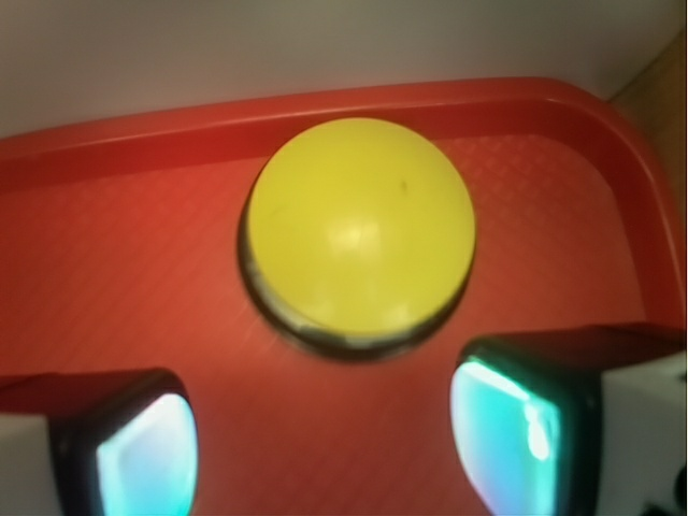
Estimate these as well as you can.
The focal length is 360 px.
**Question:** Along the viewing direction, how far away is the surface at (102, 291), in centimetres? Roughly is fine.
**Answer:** 14 centimetres

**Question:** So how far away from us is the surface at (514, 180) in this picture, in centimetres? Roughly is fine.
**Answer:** 15 centimetres

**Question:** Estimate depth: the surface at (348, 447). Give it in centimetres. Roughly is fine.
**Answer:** 13 centimetres

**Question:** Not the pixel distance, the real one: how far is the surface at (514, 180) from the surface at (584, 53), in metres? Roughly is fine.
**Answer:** 0.06 metres

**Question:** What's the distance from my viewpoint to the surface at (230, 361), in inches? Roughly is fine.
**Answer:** 5 inches

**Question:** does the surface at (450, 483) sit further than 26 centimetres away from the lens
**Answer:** no

